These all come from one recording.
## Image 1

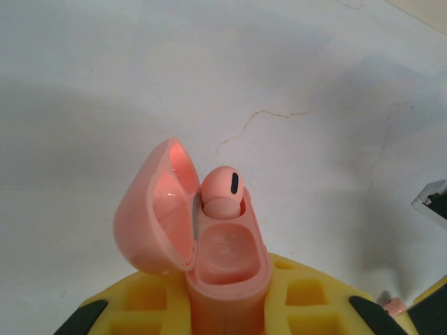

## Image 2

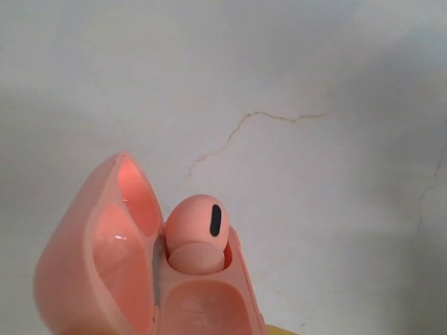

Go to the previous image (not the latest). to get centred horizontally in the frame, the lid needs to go right.
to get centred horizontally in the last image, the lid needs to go right.
